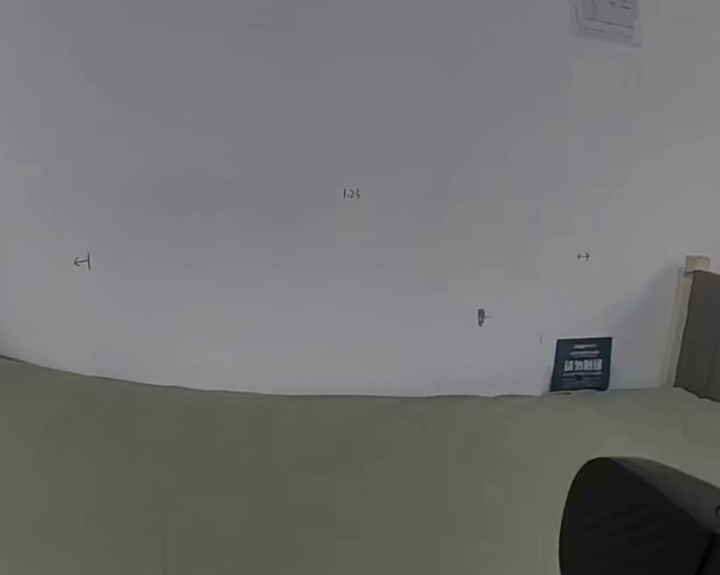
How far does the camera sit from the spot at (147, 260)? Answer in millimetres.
Approx. 1158mm
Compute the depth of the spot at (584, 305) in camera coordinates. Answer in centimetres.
Approx. 130.2cm
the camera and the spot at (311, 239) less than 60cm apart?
No
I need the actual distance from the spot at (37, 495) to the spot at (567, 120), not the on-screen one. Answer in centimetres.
Approx. 134.2cm
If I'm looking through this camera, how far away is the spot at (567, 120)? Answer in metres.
Approx. 1.201m
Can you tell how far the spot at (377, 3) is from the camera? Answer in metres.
Approx. 1.097m
